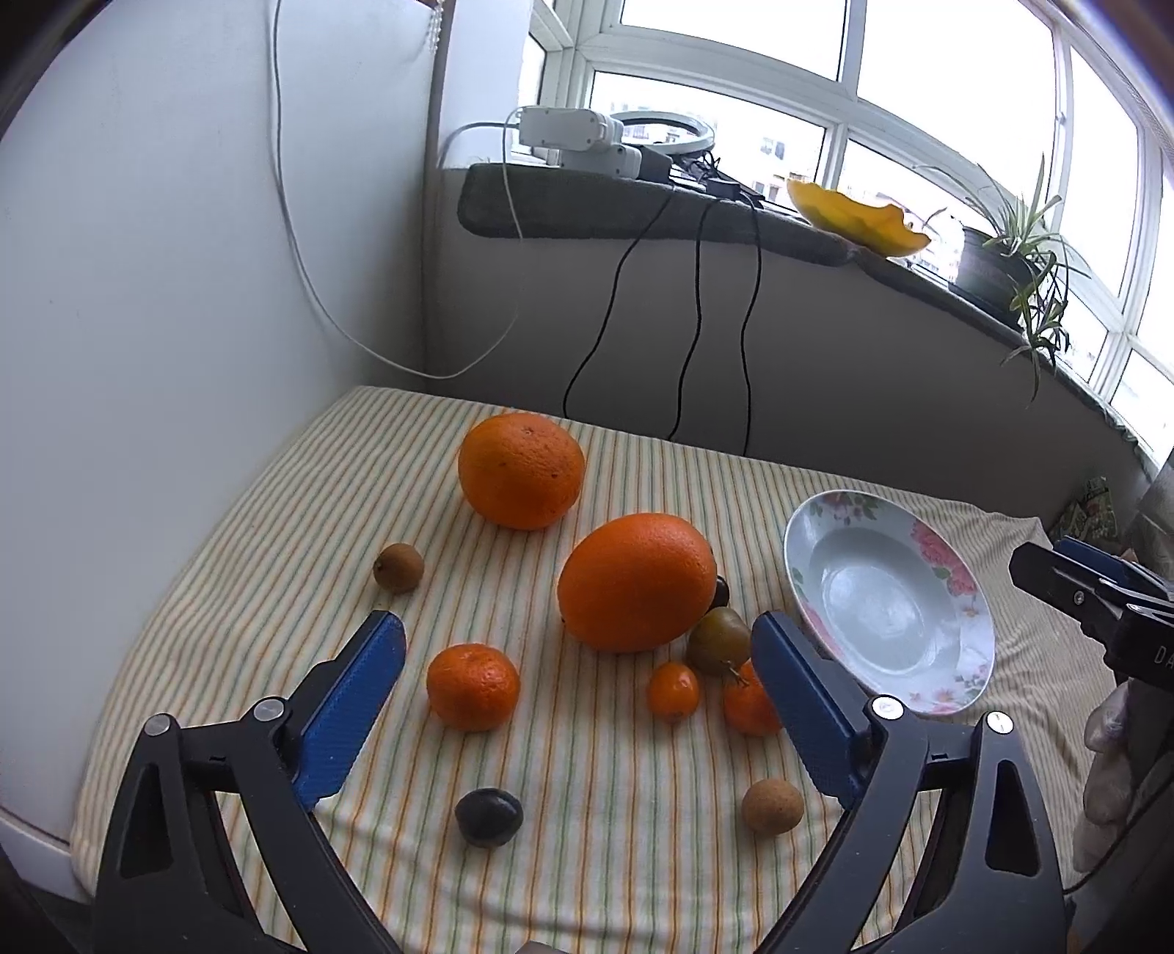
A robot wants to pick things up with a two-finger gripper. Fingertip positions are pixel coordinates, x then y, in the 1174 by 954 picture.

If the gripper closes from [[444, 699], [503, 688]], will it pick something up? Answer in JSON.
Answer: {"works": false, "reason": "too_narrow"}

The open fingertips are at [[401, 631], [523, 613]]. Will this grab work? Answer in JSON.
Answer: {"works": false, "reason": "misses"}

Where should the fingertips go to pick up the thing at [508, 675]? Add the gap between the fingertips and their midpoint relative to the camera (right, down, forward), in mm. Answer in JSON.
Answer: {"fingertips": [[406, 702], [542, 684]], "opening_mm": 61, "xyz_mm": [-46, 90, 179]}

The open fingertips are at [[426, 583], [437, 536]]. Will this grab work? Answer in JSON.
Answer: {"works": false, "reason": "slips"}

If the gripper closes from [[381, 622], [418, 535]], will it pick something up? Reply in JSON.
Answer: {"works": true}

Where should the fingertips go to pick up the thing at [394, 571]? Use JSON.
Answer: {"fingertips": [[359, 552], [448, 600]]}

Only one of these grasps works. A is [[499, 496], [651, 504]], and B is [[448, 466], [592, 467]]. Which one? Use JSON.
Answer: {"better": "B", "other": "finger_hits_object"}

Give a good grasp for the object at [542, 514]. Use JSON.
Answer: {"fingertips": [[447, 489], [592, 468]]}

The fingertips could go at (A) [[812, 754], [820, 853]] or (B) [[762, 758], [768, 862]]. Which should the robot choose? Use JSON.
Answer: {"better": "B", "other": "misses"}

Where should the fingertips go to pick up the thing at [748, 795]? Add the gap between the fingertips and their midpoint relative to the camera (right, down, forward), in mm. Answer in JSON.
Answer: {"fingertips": [[749, 762], [783, 856]], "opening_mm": 51, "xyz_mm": [82, 140, 147]}

